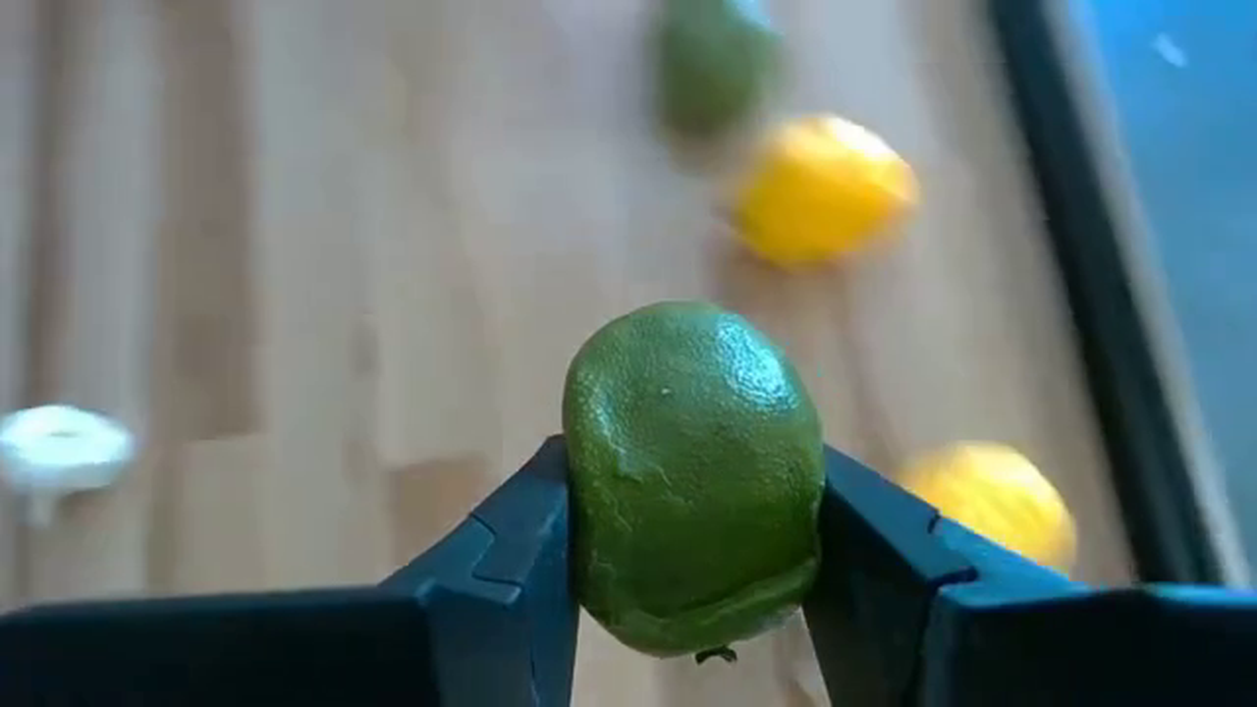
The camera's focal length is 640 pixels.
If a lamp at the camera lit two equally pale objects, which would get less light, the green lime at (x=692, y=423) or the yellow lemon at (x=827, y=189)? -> the yellow lemon
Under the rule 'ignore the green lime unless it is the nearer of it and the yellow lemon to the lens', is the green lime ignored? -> no
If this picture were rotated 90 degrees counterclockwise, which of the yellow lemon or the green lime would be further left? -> the yellow lemon
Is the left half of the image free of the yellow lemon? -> yes
